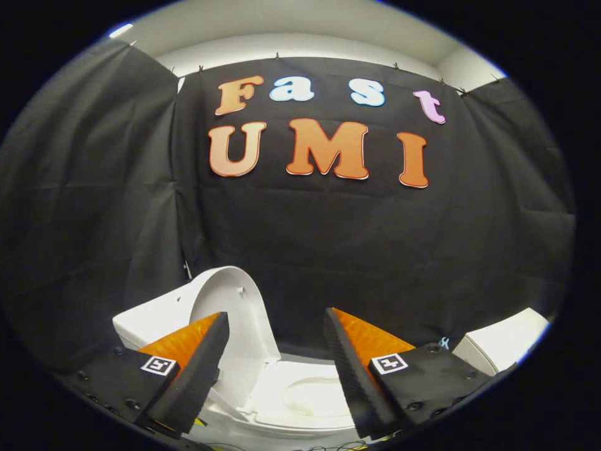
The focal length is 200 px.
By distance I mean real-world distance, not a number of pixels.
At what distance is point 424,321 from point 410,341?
0.709ft

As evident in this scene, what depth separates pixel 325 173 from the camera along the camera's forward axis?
102.7 cm

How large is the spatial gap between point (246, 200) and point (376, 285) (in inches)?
36.68

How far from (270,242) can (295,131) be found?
74.0 cm

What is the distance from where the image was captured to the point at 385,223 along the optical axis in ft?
3.329

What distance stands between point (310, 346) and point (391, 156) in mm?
1466

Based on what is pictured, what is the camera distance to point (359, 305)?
1.081 metres

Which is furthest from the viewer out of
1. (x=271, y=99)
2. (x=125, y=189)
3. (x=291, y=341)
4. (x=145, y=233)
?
(x=291, y=341)

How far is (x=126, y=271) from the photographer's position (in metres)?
0.733

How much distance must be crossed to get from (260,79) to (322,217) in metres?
1.170

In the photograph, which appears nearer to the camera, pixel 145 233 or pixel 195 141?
pixel 145 233

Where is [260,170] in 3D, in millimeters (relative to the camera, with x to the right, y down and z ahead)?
(-215, -355, 1071)

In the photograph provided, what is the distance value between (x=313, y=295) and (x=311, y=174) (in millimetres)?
778

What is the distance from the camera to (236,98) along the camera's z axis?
3.407 ft

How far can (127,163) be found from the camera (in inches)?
29.58

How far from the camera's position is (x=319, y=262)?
3.563 feet

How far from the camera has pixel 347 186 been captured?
3.347 ft

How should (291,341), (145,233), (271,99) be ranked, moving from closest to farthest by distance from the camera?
(145,233) → (271,99) → (291,341)

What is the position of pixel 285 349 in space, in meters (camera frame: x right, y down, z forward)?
(-0.085, 1.049, 1.223)

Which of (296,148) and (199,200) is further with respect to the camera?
(199,200)

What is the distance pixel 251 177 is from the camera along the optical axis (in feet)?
3.558

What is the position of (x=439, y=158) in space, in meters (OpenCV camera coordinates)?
(0.849, -0.455, 0.922)

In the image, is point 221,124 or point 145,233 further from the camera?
point 221,124
